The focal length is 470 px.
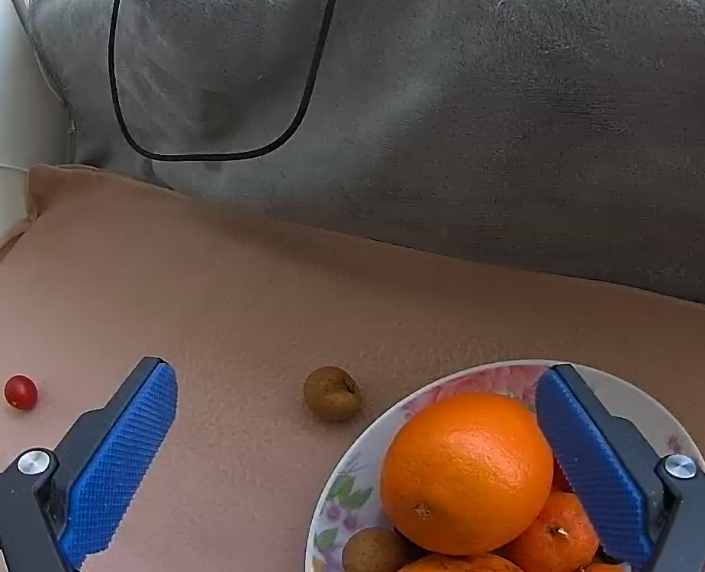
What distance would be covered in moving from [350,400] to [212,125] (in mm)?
188

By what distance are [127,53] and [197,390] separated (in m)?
0.23

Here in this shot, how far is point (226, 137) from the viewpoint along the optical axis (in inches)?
11.17

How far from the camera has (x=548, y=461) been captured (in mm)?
150

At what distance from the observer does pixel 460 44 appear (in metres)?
0.17

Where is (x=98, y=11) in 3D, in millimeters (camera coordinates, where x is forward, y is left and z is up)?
(260, 186, 193)

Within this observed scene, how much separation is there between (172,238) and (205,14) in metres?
0.19

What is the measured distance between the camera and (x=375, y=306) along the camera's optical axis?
27.7cm

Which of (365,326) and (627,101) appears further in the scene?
(365,326)

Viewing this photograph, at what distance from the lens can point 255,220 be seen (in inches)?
13.36

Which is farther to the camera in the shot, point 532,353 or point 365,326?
point 365,326

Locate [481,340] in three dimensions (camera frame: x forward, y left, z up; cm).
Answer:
(25.0, -7.0, -3.1)

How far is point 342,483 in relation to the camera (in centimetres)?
19.3

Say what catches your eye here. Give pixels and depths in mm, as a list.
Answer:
- small brown fruit [333,393]: 228 mm
- large orange [465,472]: 139 mm
- floral plate [339,499]: 191 mm

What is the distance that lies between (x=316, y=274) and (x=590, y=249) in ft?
0.55

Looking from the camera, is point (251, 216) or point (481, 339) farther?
point (251, 216)

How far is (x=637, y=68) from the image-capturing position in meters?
0.14

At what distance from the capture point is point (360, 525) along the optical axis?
189 millimetres
